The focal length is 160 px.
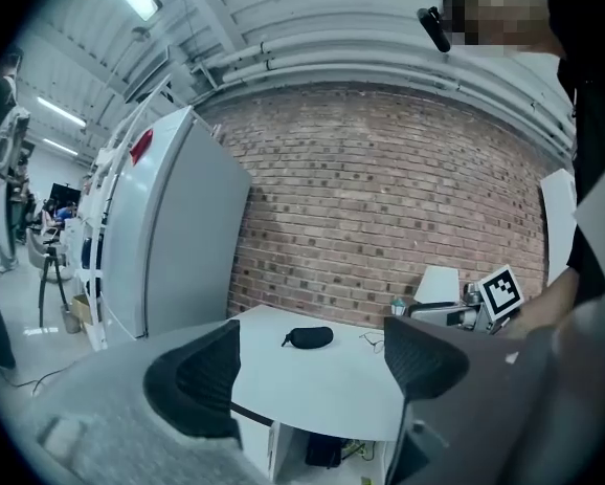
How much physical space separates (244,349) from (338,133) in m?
1.24

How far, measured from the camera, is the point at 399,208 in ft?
2.51

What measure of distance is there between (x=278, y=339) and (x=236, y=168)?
0.84 m

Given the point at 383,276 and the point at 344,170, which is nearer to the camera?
the point at 383,276

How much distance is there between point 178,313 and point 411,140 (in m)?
1.57

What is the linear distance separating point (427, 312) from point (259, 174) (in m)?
1.11

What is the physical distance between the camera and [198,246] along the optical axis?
63.5 cm

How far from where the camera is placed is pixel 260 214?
3.174 feet

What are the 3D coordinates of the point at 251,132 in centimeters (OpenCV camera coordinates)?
(-41.5, -87.9, 109.3)

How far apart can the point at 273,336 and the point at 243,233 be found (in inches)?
25.97

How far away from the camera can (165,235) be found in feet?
1.57

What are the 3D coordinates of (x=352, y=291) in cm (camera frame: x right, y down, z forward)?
(25.8, 25.8, 77.8)

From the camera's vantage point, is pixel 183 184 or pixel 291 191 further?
pixel 291 191

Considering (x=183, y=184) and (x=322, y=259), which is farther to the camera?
(x=322, y=259)

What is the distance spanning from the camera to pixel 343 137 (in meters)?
0.90

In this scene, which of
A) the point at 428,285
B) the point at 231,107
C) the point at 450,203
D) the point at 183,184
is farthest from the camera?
the point at 231,107

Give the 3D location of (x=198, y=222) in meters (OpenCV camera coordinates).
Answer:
(-0.450, -0.086, 0.616)

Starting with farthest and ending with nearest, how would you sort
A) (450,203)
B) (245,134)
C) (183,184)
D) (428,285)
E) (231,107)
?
(231,107)
(245,134)
(450,203)
(428,285)
(183,184)

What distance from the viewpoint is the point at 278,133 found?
102.3cm

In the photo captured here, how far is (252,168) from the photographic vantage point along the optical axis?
1032 millimetres

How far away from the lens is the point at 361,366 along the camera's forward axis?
1.364ft

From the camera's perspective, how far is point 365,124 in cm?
87.1

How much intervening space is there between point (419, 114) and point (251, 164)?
128.1 cm
